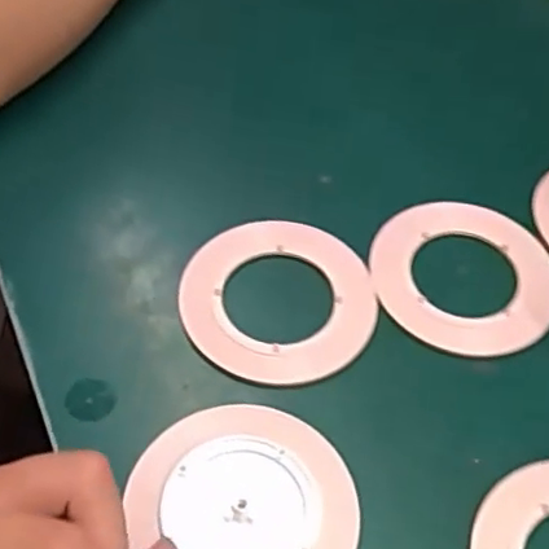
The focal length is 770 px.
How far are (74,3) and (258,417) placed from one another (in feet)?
1.069

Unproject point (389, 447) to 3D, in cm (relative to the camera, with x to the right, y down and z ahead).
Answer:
(5.6, 8.4, 36.8)

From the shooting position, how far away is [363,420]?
1.227 ft

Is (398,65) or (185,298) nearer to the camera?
(185,298)

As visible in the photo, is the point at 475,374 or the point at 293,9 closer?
the point at 475,374

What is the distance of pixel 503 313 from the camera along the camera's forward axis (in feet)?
1.335

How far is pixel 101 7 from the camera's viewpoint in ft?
1.815

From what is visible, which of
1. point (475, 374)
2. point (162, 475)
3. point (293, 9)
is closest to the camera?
point (162, 475)

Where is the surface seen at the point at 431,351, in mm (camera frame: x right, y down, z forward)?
(81, 40, 392)

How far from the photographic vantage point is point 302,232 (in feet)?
1.418

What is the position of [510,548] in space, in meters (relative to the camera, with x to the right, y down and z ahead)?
(0.104, 0.120, 0.332)

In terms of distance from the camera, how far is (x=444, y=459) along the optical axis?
36.0 centimetres

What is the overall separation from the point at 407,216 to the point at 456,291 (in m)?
0.055

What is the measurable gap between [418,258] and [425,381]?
73 millimetres

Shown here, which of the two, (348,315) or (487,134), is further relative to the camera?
(487,134)

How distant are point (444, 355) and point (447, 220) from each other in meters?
0.089

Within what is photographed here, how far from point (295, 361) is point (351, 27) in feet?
1.165

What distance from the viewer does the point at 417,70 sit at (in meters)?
0.641

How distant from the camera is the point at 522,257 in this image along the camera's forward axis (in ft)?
1.410

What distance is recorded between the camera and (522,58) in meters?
0.623

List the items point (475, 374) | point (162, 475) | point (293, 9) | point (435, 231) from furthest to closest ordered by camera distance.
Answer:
point (293, 9) → point (435, 231) → point (475, 374) → point (162, 475)

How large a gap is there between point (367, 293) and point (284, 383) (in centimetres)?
7.1

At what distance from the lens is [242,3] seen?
0.616 metres
